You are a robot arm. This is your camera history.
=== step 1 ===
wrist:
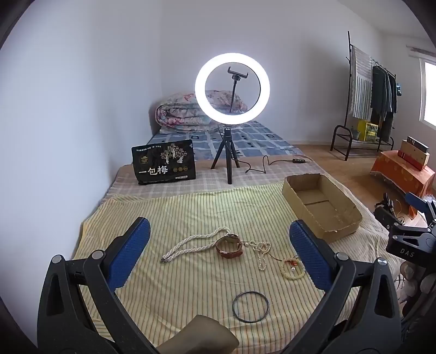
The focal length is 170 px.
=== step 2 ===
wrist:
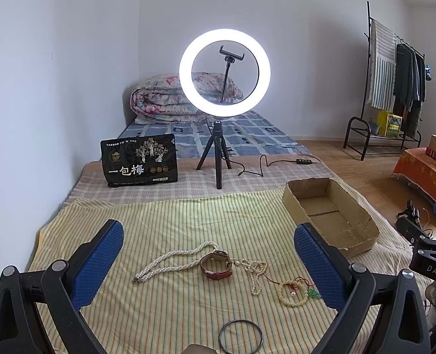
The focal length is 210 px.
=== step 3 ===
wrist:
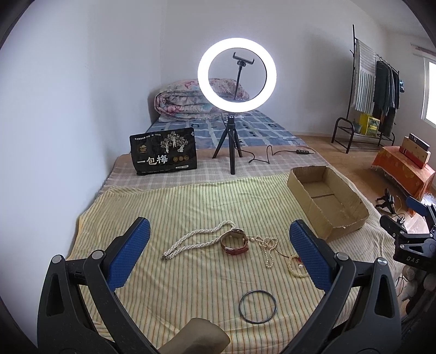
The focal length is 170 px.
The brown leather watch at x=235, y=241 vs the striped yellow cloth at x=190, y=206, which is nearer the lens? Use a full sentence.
Between the brown leather watch at x=235, y=241 and the striped yellow cloth at x=190, y=206, the one closer to the camera is the brown leather watch.
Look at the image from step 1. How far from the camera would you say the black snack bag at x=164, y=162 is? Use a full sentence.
The black snack bag at x=164, y=162 appears at a camera distance of 59.9 cm.
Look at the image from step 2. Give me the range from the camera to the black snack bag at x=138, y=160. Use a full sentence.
The range from the camera to the black snack bag at x=138, y=160 is 58.9 cm.
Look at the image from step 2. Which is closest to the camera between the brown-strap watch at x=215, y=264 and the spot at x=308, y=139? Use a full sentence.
Looking at the brown-strap watch at x=215, y=264 and the spot at x=308, y=139, what sits nearer the lens is the brown-strap watch at x=215, y=264.
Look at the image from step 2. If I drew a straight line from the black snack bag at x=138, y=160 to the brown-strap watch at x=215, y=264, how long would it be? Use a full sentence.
Measured point to point, the black snack bag at x=138, y=160 and the brown-strap watch at x=215, y=264 are 38.4 cm apart.
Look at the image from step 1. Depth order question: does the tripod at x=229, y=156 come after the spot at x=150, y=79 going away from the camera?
No
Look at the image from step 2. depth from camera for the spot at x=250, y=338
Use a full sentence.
Judging by eye, the spot at x=250, y=338 is 24.7 cm from the camera.
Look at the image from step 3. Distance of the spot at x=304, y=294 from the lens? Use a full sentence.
The camera is separated from the spot at x=304, y=294 by 22.8 cm.
